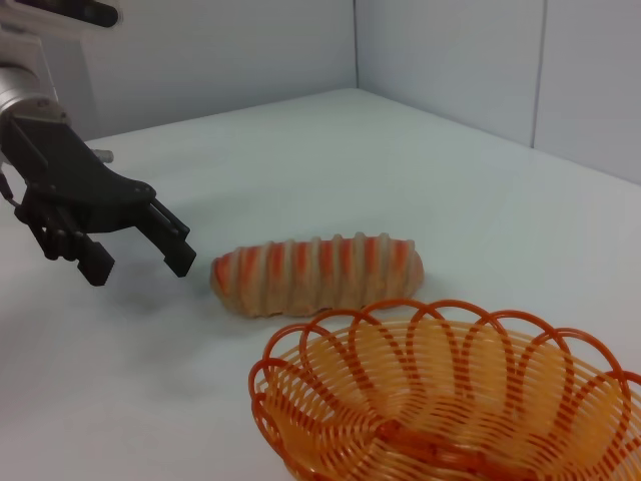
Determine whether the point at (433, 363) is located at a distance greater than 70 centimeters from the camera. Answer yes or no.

no

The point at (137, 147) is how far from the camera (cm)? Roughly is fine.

about 80 centimeters

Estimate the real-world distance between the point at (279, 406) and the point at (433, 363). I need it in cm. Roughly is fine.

about 9 centimeters

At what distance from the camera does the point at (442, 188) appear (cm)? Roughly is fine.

about 59 centimeters

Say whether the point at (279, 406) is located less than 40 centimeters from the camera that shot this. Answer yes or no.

yes

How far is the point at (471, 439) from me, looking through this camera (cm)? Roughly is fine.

about 30 centimeters

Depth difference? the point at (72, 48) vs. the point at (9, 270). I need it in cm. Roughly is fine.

about 33 centimeters

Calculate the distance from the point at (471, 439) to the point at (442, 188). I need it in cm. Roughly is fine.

about 33 centimeters

